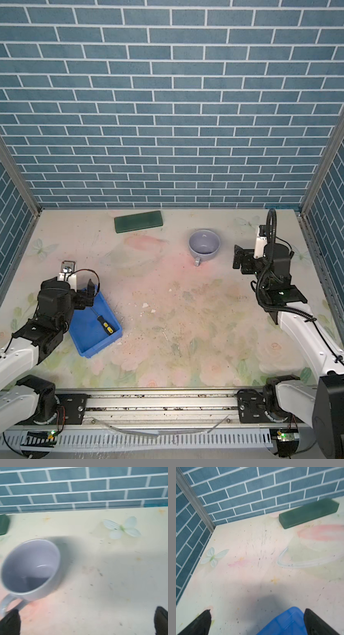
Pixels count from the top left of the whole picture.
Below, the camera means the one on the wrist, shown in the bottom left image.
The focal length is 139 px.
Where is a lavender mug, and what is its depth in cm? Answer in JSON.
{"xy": [31, 569], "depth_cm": 32.9}
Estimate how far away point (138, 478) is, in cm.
42.2
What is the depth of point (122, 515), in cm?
46.0
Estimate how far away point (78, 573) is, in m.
0.339
